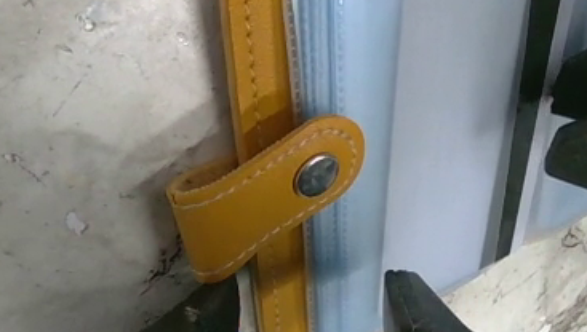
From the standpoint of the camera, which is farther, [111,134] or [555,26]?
[555,26]

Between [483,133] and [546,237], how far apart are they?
0.200 feet

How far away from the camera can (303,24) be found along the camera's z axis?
12.3 centimetres

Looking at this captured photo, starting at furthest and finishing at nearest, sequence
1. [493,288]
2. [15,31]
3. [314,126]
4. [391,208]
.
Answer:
[493,288] > [391,208] > [314,126] > [15,31]

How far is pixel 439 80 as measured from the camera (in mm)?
146

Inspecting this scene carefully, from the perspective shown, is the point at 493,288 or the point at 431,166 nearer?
the point at 431,166

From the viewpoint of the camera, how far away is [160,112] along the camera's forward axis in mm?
125

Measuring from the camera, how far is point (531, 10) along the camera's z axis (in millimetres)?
153

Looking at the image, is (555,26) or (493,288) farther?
(493,288)

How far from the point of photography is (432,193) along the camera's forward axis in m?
0.160

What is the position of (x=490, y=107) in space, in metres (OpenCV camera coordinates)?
(0.046, -0.013, 0.159)

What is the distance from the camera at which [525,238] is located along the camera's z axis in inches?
7.73

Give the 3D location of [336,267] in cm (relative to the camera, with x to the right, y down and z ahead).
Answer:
(1.0, 2.3, 15.6)

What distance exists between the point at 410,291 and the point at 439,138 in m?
0.042

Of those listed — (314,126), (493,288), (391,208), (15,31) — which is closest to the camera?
(15,31)

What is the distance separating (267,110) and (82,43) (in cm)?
3.5

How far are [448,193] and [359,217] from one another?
0.027 m

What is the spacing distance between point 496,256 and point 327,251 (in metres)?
0.062

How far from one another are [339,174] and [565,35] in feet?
0.232

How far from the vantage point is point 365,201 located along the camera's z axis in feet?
0.491

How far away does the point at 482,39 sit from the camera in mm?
148

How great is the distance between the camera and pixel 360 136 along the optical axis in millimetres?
135

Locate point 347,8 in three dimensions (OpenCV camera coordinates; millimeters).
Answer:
(10, -28, 123)
